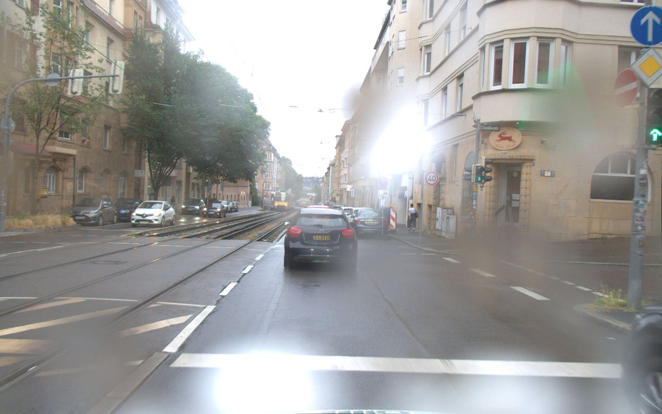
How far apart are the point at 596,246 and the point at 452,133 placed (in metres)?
11.2

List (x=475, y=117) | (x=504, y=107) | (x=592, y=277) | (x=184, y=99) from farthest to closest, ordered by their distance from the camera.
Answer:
1. (x=184, y=99)
2. (x=475, y=117)
3. (x=504, y=107)
4. (x=592, y=277)

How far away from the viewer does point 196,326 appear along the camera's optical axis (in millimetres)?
6775

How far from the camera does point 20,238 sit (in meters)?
23.5

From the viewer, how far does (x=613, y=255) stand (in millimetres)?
16340

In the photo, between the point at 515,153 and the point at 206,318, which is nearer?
the point at 206,318

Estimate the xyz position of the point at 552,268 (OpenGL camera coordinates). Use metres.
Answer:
(5.43, -1.55, -13.99)

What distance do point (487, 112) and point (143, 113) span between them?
26.7 meters

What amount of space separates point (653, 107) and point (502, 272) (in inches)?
470

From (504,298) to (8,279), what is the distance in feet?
28.0

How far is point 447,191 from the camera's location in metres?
28.1

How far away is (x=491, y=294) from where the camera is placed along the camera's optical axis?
1007 cm

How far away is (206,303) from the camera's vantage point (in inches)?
323

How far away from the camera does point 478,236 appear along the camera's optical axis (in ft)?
74.4

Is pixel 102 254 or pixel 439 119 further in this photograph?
pixel 439 119

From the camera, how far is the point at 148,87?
40.9 metres

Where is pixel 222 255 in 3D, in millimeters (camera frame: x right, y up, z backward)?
(-3132, -1358, -15249)

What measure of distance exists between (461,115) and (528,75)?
6.24m

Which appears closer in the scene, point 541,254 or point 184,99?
point 541,254

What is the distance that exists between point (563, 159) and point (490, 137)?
2728 millimetres

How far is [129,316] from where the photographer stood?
7.12 metres

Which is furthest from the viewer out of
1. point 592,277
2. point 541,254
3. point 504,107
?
point 504,107

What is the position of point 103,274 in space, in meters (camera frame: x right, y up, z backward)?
(-4.45, -1.29, -10.63)
